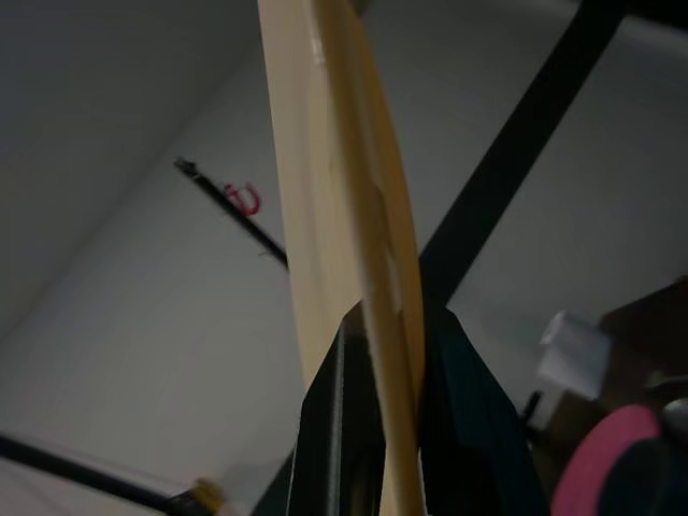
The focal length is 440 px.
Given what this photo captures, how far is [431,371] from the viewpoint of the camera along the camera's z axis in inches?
2.84

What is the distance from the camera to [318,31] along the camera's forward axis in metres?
0.064

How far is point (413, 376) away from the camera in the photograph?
0.067 metres

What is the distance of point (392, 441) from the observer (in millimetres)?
64

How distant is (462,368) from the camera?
70 millimetres
